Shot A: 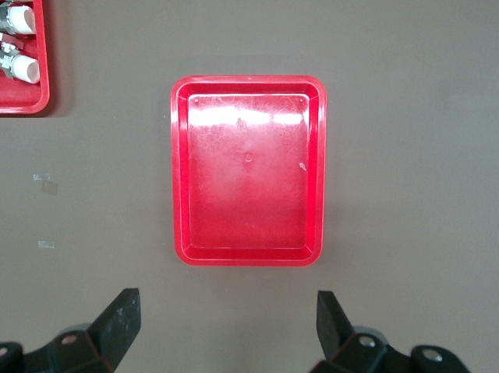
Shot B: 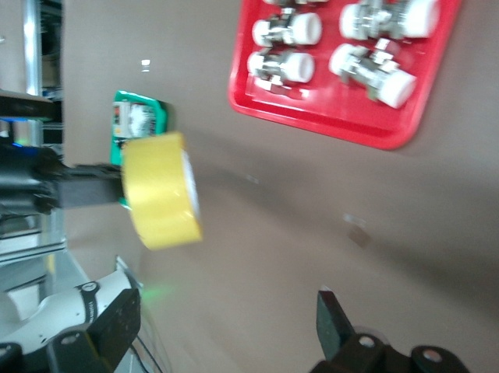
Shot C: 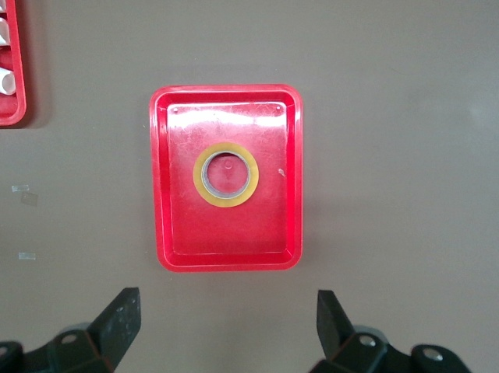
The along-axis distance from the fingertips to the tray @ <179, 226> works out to 40.5 cm.
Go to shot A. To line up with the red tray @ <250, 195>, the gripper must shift right.
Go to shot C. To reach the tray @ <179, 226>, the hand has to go left.
